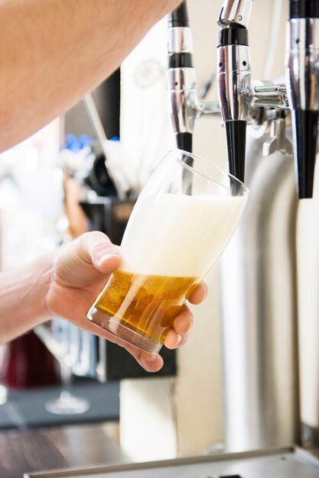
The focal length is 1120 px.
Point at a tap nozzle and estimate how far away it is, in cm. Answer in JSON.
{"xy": [234, 92], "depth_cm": 87.9}
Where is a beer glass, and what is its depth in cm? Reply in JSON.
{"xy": [167, 247], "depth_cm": 92.3}
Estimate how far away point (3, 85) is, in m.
0.875
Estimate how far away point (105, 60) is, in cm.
90.8
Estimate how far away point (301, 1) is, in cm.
78.4
